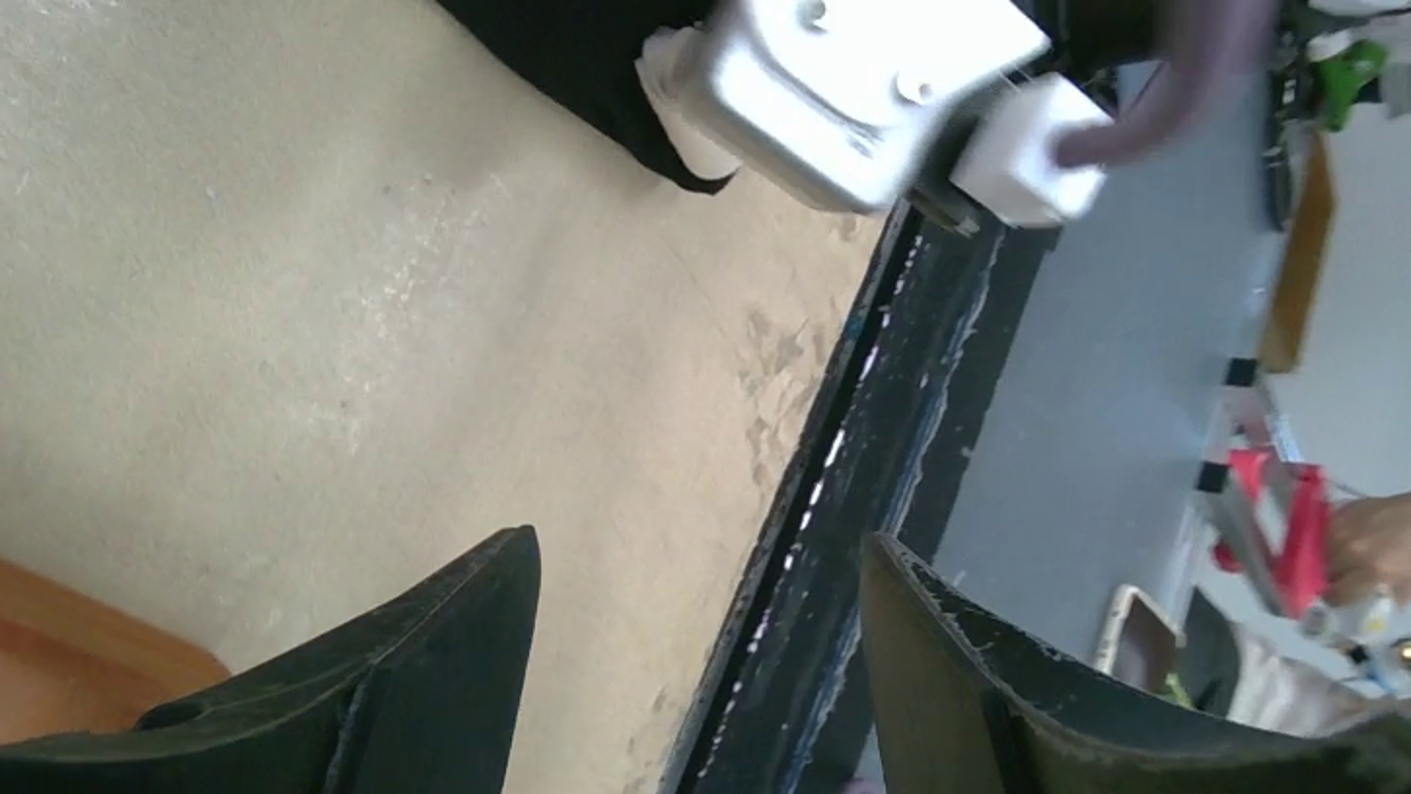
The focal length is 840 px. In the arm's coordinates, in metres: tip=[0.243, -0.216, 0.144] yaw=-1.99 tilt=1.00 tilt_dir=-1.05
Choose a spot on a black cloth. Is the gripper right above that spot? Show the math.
Black cloth: pixel (559, 0)
Going straight down, the gripper lands at: (398, 454)
Gap right in the image ≈ 0.049 m
Gap up in the image ≈ 0.139 m
Image right, in the arm's axes = (cos(yaw), sin(yaw)) = (cos(-1.99), sin(-1.99)) = (-0.407, -0.913)
Image up, in the arm's axes = (-sin(yaw), cos(yaw)) = (0.913, -0.407)
Move = gap right * image right + gap up * image up = 0.049 * (-0.407, -0.913) + 0.139 * (0.913, -0.407) = (0.107, -0.101) m
Target = tip + move = (0.243, -0.216) + (0.107, -0.101) = (0.350, -0.317) m
Distance to move = sqrt(0.107^2 + (-0.101)^2) = 0.147 m
Lined up (within 0.02 m)? 0.147 >= 0.02, so no
